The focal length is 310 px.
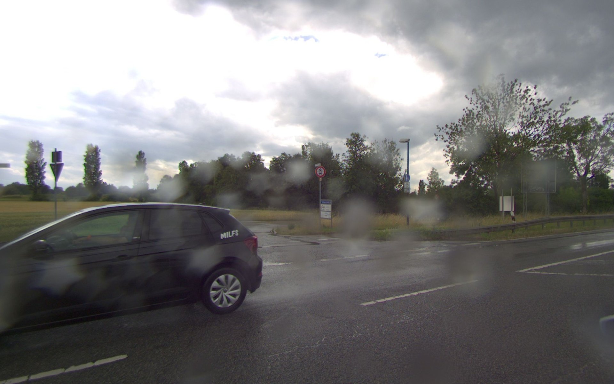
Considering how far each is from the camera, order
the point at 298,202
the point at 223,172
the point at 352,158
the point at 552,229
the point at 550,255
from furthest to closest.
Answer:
1. the point at 223,172
2. the point at 298,202
3. the point at 352,158
4. the point at 552,229
5. the point at 550,255

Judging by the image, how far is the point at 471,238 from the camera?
12.7 metres

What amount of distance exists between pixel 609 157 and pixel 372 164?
952 inches

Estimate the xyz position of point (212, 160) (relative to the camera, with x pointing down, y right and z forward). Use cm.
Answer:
(-812, -2449, 7972)

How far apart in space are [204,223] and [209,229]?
3.13 ft

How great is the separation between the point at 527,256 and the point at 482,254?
41.9 inches

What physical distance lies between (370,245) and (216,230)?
22.3 ft

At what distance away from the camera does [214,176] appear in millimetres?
75515

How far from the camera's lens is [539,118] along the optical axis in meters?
25.3

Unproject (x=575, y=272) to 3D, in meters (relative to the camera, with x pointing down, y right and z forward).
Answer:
(1.55, 5.53, 6.55)

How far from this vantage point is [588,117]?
117 ft

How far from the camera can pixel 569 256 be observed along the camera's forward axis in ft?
27.7

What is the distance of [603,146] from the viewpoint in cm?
3442

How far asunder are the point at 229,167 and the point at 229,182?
961 cm

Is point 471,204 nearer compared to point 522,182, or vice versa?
point 522,182

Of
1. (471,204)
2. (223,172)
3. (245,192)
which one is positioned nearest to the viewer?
(471,204)

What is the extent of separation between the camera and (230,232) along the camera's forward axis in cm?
426

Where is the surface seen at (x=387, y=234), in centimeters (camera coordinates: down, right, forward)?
(165, 334, 1343)

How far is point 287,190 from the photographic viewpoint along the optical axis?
5428cm

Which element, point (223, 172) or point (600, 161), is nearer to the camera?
point (600, 161)

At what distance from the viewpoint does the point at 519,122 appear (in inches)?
977

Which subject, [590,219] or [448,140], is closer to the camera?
[590,219]

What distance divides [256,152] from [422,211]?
3588 centimetres
